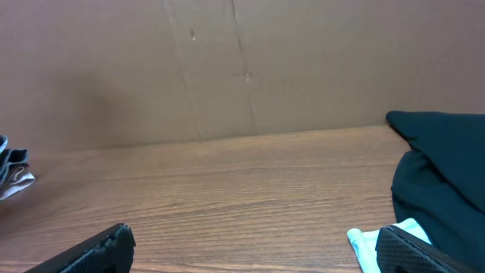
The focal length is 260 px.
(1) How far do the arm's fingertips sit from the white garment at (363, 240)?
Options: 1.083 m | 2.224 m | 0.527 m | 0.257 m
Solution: 0.257 m
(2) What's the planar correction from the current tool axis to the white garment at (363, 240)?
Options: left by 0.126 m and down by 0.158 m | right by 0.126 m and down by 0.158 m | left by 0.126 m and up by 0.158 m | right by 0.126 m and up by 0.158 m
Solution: right by 0.126 m and down by 0.158 m
